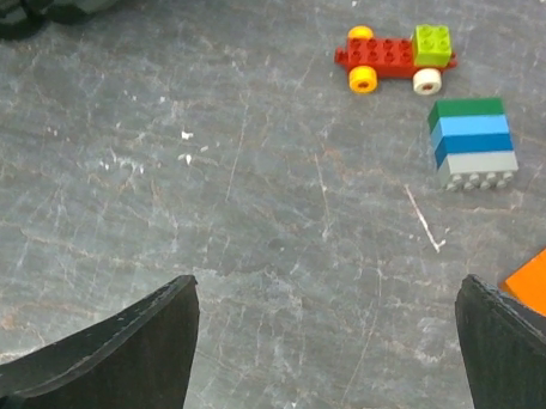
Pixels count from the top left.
In an image editor, if I drag the gripper horizontally until it overlaps the toy brick car located at (418, 58), which direction, right or left, do I drag?
Answer: right
Which side of the toy brick car located at (418, 58) is its far side from the gripper, right or left, as the camera sees it?
Answer: right
